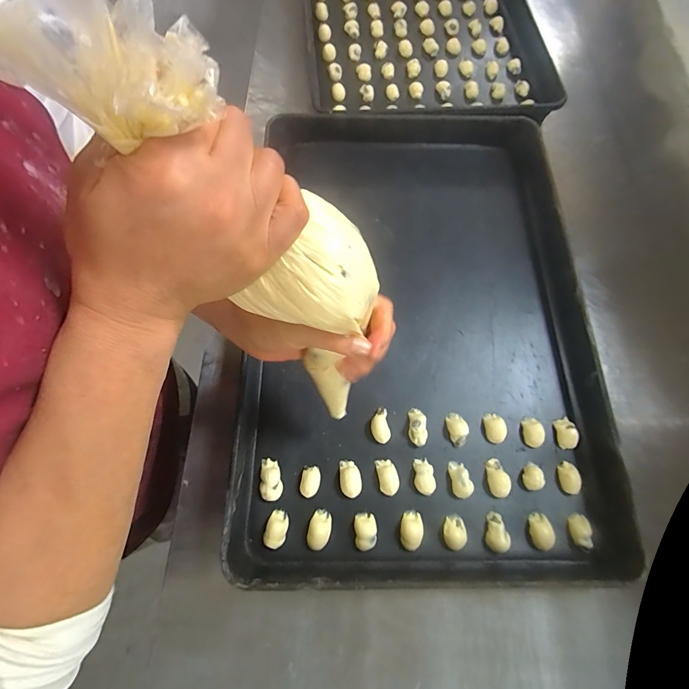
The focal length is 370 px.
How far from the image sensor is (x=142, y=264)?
0.172m

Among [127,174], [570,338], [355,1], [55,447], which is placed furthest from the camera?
[355,1]

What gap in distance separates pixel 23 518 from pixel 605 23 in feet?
3.296

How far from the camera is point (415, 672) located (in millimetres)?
338

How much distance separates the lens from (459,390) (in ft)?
1.428

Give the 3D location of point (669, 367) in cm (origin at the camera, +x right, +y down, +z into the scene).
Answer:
(38.0, 2.7, 43.8)

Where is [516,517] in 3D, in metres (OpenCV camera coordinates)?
(0.178, 0.179, 0.388)

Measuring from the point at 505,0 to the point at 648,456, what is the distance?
0.769 m

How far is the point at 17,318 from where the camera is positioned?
0.167 metres

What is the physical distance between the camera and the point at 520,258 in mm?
491

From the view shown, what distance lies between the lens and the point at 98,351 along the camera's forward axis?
183 millimetres

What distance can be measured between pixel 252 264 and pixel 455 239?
0.383 meters

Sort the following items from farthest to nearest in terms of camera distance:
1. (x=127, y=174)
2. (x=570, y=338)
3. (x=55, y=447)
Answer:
(x=570, y=338), (x=55, y=447), (x=127, y=174)

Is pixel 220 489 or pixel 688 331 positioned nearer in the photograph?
pixel 220 489

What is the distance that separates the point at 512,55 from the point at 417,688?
86.9 cm

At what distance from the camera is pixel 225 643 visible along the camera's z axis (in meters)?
0.349

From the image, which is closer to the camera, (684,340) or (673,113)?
(684,340)

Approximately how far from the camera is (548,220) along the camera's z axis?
481mm

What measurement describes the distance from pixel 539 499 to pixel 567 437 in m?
0.073

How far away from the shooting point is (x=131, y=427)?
0.657 ft

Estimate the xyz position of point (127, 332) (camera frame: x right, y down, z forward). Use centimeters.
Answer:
(-10.9, -0.6, 18.8)

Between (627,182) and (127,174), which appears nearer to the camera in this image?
(127,174)

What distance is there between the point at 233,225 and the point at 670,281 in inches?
21.65
